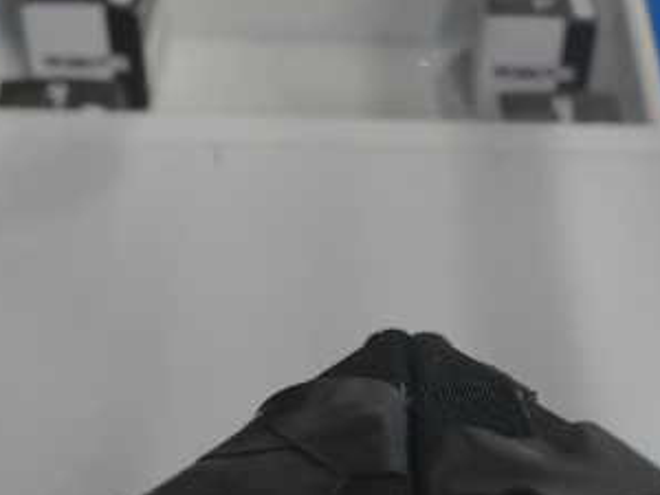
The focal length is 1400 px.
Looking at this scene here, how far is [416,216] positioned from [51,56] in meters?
0.20

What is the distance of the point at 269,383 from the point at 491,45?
229 mm

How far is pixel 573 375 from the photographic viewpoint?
1.344 ft

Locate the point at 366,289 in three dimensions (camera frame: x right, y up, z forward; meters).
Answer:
(0.011, -0.013, 0.435)

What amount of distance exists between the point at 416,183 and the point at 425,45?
0.19 metres

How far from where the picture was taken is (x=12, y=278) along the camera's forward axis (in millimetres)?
438

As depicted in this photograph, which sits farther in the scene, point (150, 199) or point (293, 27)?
point (293, 27)

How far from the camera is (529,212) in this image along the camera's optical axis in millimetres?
459

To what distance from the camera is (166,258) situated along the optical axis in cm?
44.5

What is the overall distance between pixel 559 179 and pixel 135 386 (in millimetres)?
160

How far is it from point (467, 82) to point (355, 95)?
0.05 metres

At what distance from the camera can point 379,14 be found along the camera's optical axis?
2.098 feet

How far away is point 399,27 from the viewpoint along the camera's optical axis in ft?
2.11

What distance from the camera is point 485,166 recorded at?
475 mm

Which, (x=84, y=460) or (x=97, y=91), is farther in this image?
(x=97, y=91)

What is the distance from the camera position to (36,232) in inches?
17.82

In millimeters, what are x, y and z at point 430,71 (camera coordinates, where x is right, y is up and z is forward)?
(45, 79, 632)

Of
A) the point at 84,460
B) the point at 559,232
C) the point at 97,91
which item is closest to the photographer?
the point at 84,460

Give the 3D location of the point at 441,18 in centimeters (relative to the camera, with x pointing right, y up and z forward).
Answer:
(5.0, 10.4, 63.9)

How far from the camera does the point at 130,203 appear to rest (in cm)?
46.2

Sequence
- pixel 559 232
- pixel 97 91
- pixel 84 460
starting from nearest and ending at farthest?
pixel 84 460
pixel 559 232
pixel 97 91

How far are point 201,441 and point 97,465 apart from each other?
1.14 inches

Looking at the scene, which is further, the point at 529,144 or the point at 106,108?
the point at 106,108
